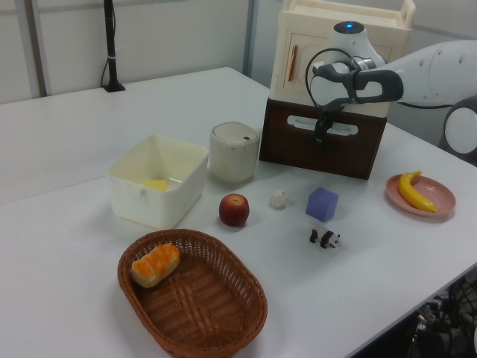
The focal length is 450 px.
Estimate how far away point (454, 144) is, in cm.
68.3
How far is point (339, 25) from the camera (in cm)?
102.8
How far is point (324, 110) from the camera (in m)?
1.18
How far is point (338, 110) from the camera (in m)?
1.18
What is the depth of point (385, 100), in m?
0.85
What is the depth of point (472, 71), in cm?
70.8
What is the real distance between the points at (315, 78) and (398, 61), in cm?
20.0
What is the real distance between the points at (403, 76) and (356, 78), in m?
0.10
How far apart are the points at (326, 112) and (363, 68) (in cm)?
21.6
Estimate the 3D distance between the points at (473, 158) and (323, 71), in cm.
40.4
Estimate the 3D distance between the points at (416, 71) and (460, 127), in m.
0.18
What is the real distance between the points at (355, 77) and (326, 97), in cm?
9.7
